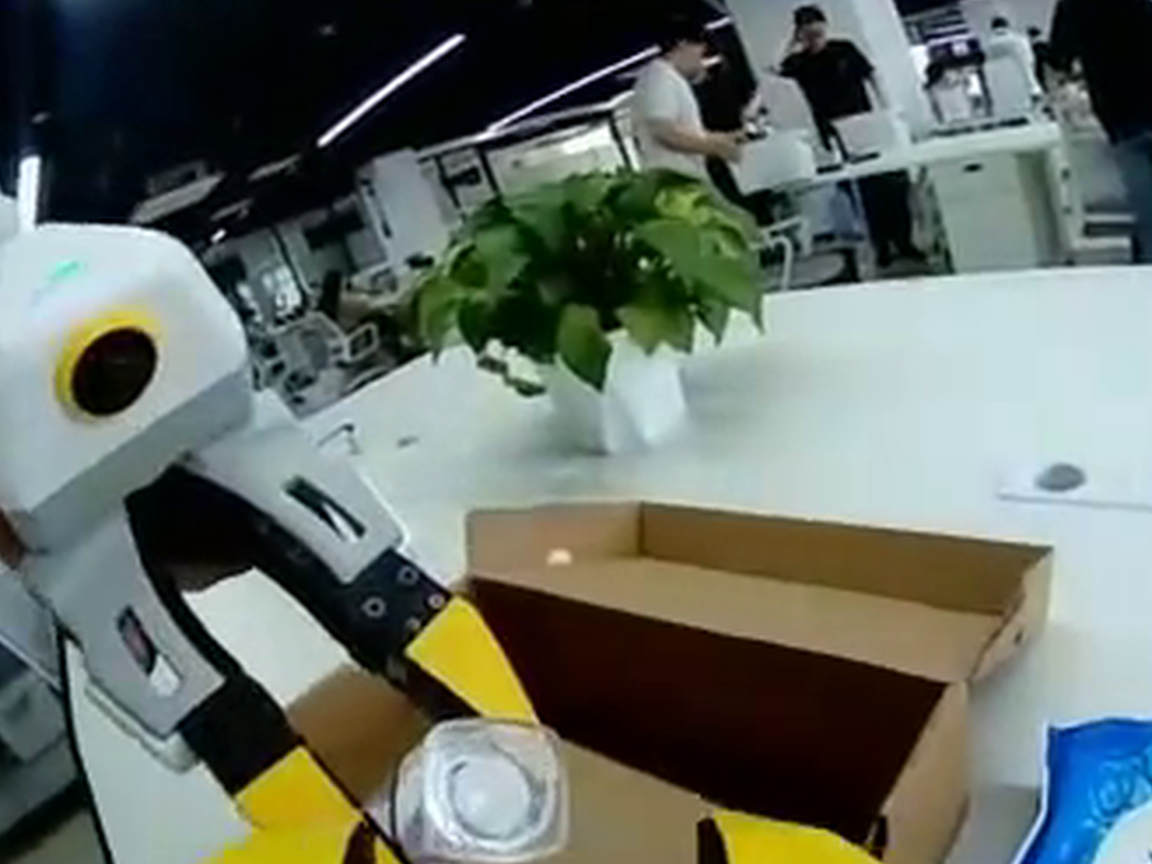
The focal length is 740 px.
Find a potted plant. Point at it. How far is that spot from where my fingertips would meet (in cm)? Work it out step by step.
Where the fingertips would meet: pixel (595, 801), depth ≈ 12.8 cm
Potted plant: pixel (583, 285), depth ≈ 66.8 cm
Ahead = object depth - fingertip depth = 66.8 - 12.8 = 54.0 cm
Right of the fingertips ≈ 3.5 cm
Down from the fingertips ≈ -25.8 cm
Straight-line distance = √(ahead² + right² + down²) = √(54.0² + 3.5² + (-25.8)²) = 59.9 cm
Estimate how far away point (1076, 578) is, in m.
0.34
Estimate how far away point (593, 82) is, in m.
5.24
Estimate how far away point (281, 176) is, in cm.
531.2
